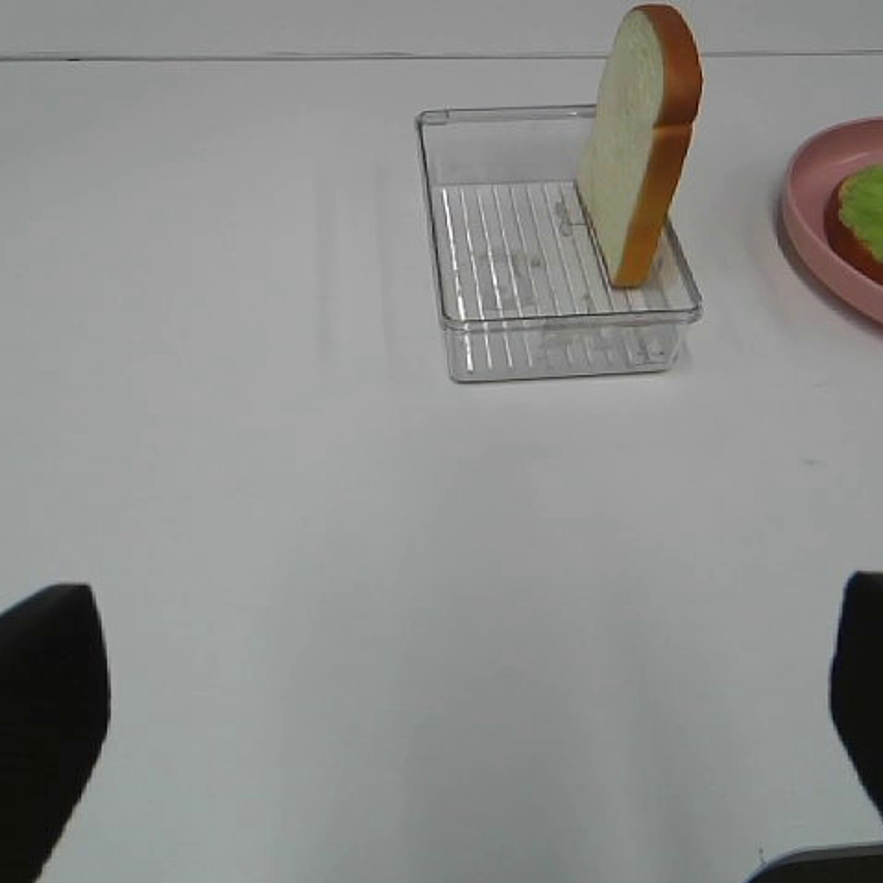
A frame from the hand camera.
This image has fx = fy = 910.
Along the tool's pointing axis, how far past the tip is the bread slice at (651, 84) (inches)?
15.0 inches
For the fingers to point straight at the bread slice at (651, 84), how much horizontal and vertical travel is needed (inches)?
right by 3.8 inches; up by 2.3 inches
